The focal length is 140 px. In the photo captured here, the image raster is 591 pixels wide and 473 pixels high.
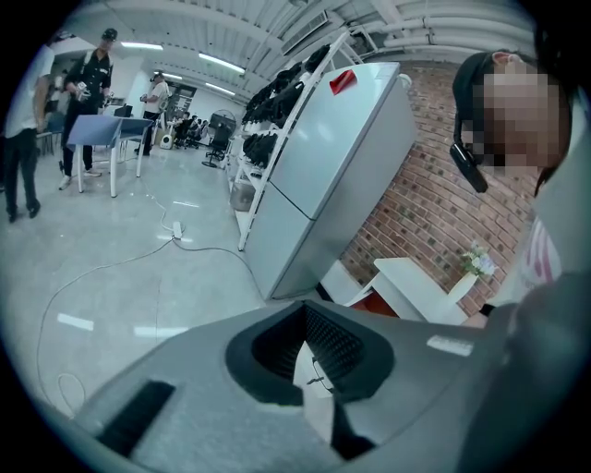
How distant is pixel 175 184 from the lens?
1602 mm

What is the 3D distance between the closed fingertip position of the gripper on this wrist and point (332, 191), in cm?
56.1

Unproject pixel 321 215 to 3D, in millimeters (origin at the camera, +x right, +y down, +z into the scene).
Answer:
(105, -78, 664)

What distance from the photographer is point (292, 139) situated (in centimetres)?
80.2

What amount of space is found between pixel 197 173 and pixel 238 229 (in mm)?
1987

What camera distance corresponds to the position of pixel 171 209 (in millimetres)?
1172

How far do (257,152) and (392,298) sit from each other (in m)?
1.105

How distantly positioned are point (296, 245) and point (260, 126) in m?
1.609

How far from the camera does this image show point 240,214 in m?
1.411

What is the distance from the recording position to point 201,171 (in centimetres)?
251.7

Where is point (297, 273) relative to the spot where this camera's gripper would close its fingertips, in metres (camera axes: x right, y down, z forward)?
(-0.023, 0.229, 0.797)

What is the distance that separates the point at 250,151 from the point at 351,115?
40.95 inches

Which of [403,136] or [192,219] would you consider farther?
[192,219]

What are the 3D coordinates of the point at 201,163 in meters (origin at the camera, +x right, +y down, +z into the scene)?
(-2.535, -1.755, 2.942)

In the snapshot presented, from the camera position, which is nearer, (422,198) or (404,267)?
(404,267)

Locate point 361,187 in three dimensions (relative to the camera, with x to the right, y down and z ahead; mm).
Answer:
(332, -237, 697)

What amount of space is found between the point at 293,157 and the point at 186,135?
5.610 m

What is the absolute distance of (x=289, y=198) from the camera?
0.758m

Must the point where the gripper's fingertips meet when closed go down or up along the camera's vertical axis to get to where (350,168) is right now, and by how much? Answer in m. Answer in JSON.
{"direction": "up", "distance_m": 0.334}

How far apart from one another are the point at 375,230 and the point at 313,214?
2.019 ft

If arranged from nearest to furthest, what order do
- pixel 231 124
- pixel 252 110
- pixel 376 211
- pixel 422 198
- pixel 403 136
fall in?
pixel 403 136 → pixel 422 198 → pixel 376 211 → pixel 252 110 → pixel 231 124

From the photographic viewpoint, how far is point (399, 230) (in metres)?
0.835

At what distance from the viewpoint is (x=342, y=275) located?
3.631 feet

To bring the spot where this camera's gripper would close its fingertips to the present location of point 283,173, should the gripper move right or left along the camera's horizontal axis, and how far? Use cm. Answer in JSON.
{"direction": "left", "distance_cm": 10.8}

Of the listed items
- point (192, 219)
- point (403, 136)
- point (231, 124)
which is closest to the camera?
point (403, 136)

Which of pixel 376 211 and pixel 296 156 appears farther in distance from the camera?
pixel 376 211

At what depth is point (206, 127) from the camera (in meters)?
3.910
